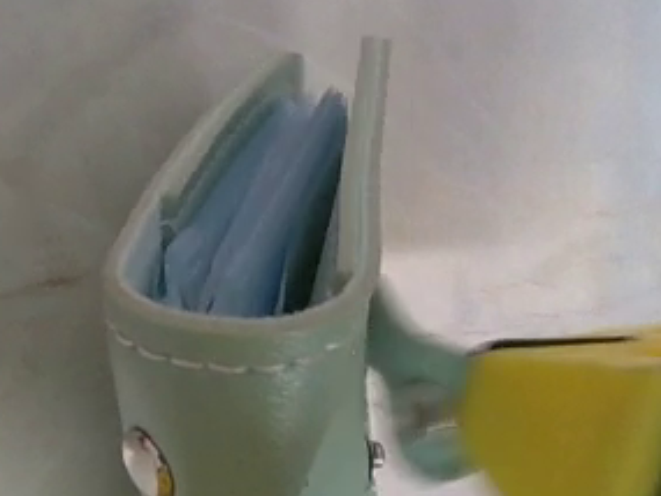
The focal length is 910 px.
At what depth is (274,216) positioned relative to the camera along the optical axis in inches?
3.98

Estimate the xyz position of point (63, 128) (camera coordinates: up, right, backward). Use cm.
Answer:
(1.6, -3.6, -12.0)

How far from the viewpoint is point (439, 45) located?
0.607ft

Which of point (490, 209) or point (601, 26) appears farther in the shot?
point (601, 26)

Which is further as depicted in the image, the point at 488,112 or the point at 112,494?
the point at 488,112

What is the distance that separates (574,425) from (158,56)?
0.246 feet

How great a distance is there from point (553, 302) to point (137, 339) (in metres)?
0.18

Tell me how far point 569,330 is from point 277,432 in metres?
0.19

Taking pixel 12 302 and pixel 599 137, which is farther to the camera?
pixel 599 137

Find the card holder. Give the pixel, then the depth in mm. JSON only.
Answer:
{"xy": [260, 411], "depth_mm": 72}

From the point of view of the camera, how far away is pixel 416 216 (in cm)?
18.7

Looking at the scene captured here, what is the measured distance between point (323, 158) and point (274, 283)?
19 mm

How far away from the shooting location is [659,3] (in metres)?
0.26

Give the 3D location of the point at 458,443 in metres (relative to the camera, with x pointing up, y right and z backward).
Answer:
(-0.027, 0.017, -0.129)

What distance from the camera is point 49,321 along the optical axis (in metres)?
0.12

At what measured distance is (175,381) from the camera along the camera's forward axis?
71 mm

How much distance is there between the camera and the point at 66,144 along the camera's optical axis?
0.394ft

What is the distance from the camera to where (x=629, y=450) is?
106 mm
